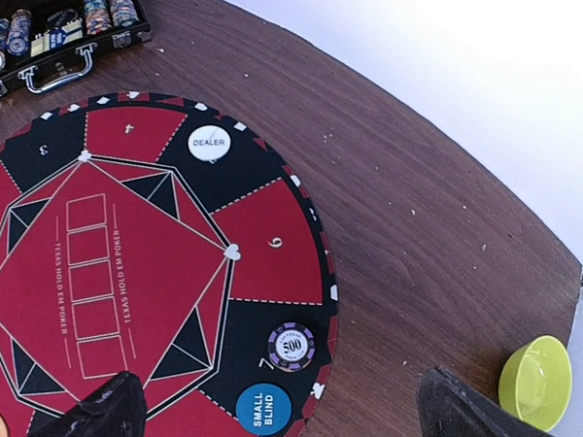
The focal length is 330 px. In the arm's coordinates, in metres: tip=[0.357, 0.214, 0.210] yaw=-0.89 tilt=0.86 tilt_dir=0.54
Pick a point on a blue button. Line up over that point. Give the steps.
Blue button: at (264, 406)
Spot straight below the gripper: (246, 373)
Gap right in the image ≈ 0.015 m
Gap up in the image ≈ -0.030 m
Image right, in the arm's axes = (cos(yaw), sin(yaw)) = (cos(-0.89), sin(-0.89)) = (0.629, -0.777)
Image up, in the arm's axes = (-sin(yaw), cos(yaw)) = (0.777, 0.629)
Move = gap right * image right + gap up * image up = 0.015 * (0.629, -0.777) + (-0.030) * (0.777, 0.629) = (-0.014, -0.031) m
Goal = tip + move = (0.357, 0.214) + (-0.014, -0.031) = (0.343, 0.183) m
Length of the move = sqrt((-0.014)^2 + (-0.031)^2) = 0.034 m
Lined up before moving (within 0.02 m)? 0.034 >= 0.02, so no
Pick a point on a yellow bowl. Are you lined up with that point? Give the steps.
Yellow bowl: at (536, 375)
Spot straight below the gripper: (246, 373)
Gap right in the image ≈ 0.347 m
Gap up in the image ≈ -0.050 m
Image right, in the arm's axes = (cos(yaw), sin(yaw)) = (cos(-0.89), sin(-0.89)) = (0.629, -0.777)
Image up, in the arm's axes = (-sin(yaw), cos(yaw)) = (0.777, 0.629)
Move = gap right * image right + gap up * image up = 0.347 * (0.629, -0.777) + (-0.050) * (0.777, 0.629) = (0.179, -0.301) m
Goal = tip + move = (0.357, 0.214) + (0.179, -0.301) = (0.536, -0.087) m
Length of the move = sqrt(0.179^2 + (-0.301)^2) = 0.350 m
Lined up (within 0.02 m)? 0.350 >= 0.02, so no
